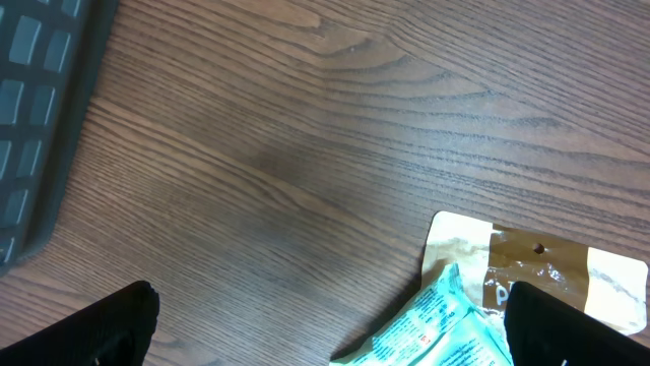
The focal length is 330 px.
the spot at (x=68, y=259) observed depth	0.281 metres
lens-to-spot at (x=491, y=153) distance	0.243 metres
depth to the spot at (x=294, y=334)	0.269 metres
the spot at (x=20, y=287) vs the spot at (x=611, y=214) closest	The spot at (x=611, y=214)
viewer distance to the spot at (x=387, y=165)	0.250 metres
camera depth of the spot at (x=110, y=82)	0.262 metres
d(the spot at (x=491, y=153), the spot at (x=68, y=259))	0.357 metres
